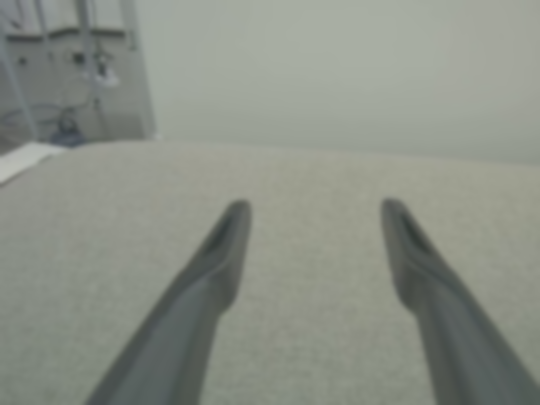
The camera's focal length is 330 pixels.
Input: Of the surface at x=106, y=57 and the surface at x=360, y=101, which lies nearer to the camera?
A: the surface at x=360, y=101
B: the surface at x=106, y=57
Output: A: the surface at x=360, y=101
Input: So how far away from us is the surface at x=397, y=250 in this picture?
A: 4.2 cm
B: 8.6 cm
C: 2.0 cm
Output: B: 8.6 cm
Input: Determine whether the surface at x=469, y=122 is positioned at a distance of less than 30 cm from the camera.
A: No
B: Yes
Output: A: No
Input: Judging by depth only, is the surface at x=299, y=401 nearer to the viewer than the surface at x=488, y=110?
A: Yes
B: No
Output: A: Yes
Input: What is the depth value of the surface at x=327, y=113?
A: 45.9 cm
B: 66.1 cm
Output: B: 66.1 cm
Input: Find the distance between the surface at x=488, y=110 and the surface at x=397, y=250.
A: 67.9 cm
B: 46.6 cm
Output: A: 67.9 cm
